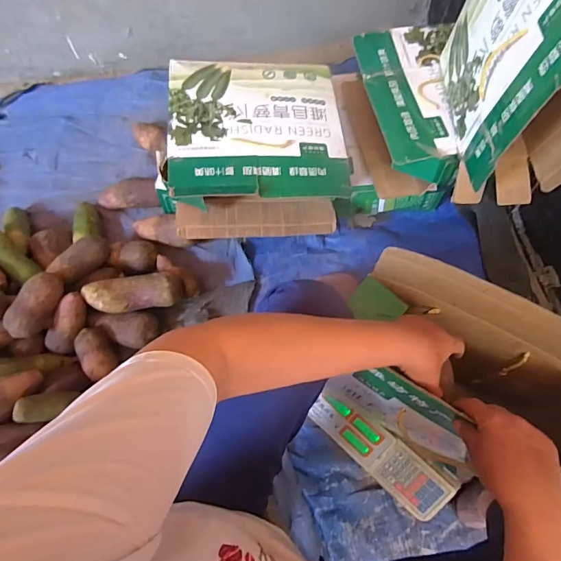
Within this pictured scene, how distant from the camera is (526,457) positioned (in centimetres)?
35.8

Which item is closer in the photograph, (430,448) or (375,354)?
(375,354)

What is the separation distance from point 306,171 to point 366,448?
541 millimetres

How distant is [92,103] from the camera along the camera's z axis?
115.0cm

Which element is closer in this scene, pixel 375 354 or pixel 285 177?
pixel 375 354

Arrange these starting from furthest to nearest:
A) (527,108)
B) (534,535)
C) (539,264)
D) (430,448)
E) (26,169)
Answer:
1. (26,169)
2. (539,264)
3. (430,448)
4. (527,108)
5. (534,535)

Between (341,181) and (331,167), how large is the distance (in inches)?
1.29

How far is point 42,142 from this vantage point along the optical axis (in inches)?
43.62

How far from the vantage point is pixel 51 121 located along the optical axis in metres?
1.134

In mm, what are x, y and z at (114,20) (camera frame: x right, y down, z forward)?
(-448, -699, 1085)

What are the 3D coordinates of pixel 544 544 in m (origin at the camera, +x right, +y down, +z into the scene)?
(0.211, 0.211, 0.322)

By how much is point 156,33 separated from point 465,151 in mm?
910

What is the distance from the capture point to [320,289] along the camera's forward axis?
0.490 metres

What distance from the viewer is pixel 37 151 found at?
109.6 cm

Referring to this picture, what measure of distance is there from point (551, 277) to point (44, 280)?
1096 mm

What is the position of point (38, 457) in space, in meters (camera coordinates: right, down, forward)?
(-0.111, 0.081, 0.185)

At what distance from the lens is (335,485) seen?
77.7cm

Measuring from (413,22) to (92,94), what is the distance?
38.48 inches

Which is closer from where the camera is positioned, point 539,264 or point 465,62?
point 465,62

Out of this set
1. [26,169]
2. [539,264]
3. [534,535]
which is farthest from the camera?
[26,169]

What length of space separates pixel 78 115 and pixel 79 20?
23.8cm

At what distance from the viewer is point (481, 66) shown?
702mm

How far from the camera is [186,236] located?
0.841 meters
